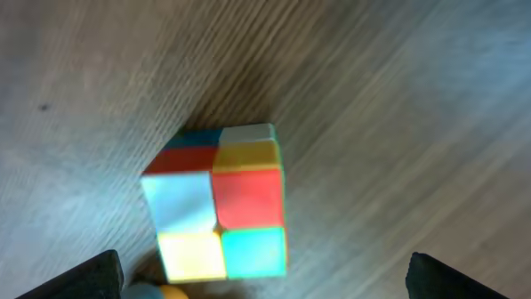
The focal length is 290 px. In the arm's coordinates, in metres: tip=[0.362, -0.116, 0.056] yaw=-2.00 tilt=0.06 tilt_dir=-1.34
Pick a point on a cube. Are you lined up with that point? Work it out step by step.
Cube: at (221, 200)
Where the gripper would land: (264, 234)
Offset right in the picture ≈ -0.016 m
Offset up in the picture ≈ 0.015 m
Picture right, in the arm's axes = (cos(yaw), sin(yaw)) = (cos(-2.00), sin(-2.00)) = (-0.416, -0.909)
Picture up, in the arm's axes = (-sin(yaw), cos(yaw)) = (0.909, -0.416)
Move = offset right × picture right + offset up × picture up = -0.016 × (-0.416, -0.909) + 0.015 × (0.909, -0.416) = (0.020, 0.008) m
New position = tip + move = (0.362, -0.116) + (0.020, 0.008) = (0.382, -0.108) m
Distance to move = √(0.020² + 0.008²) = 0.022 m
Lined up (within 0.02 m)? 0.022 ≥ 0.02, so no
